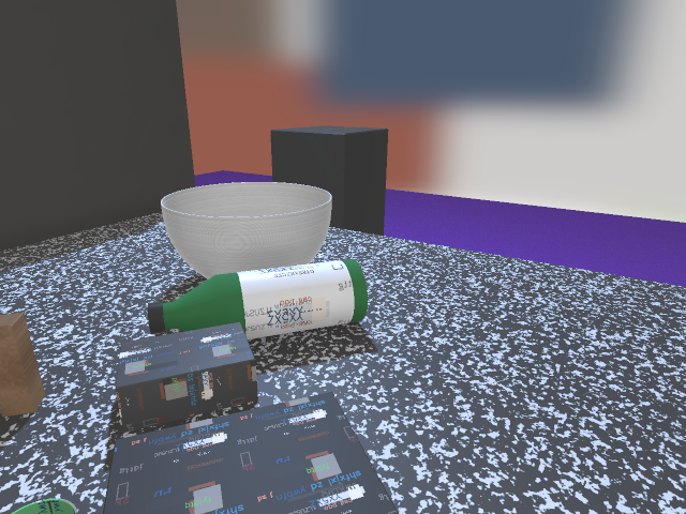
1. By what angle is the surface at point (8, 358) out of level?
90°
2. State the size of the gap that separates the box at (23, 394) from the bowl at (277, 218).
7.0 inches
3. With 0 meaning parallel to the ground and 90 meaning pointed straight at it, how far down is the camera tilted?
20°
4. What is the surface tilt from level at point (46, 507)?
87°
